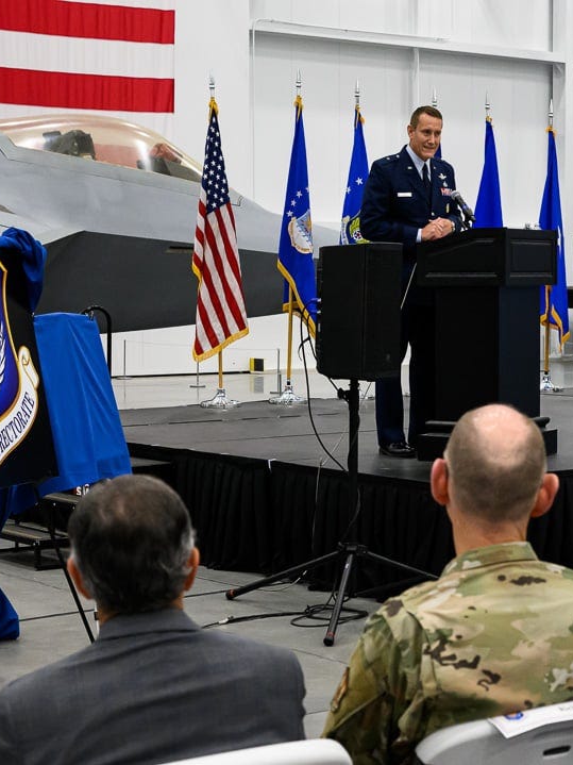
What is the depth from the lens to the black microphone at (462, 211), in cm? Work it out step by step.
Edge pixels: (454, 189), (471, 228)
Actual span across the line of sight ≈ 17.0 cm
Span in pixels = √((471 − 454)² + (228 − 189)²) = 43 px
Focal length ≈ 1210 px
Distance = focal length × actual span / span in pixels = 1210 × 17.0 / 43 = 478.4 cm
